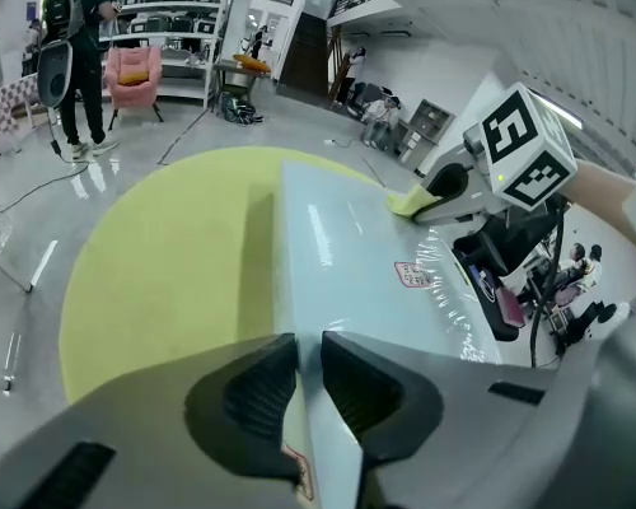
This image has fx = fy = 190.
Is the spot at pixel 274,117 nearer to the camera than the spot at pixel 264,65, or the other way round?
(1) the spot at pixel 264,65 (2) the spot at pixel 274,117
1
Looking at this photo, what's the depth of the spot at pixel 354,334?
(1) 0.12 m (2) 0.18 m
1
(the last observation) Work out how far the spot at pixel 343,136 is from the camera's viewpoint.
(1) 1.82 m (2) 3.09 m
2
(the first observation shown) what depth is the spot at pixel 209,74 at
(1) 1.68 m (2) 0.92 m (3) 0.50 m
1
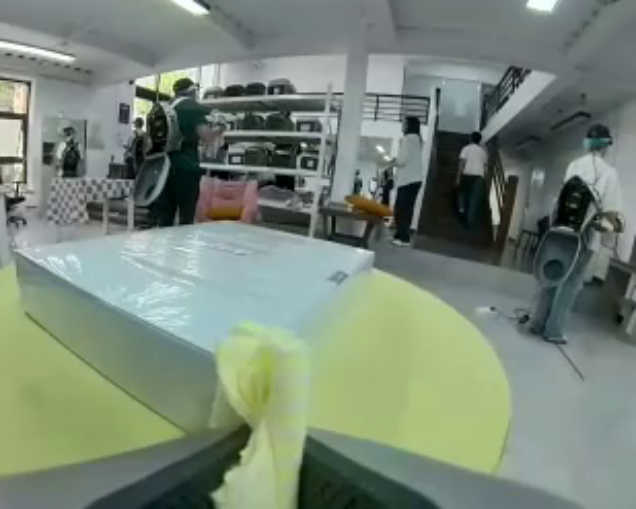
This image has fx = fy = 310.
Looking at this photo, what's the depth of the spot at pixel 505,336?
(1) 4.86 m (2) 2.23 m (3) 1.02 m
2
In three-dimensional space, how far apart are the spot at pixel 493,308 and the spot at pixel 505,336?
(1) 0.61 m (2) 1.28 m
1
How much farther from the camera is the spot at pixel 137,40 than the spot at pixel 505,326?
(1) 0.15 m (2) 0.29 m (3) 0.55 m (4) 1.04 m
4
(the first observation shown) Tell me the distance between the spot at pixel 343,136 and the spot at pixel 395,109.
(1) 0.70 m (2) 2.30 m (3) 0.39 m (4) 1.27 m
4
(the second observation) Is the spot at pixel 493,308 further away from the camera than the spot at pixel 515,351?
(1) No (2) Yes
2
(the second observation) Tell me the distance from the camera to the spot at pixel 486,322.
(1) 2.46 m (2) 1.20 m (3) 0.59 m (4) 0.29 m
1
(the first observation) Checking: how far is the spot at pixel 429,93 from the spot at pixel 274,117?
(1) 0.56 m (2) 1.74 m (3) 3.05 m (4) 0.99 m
3
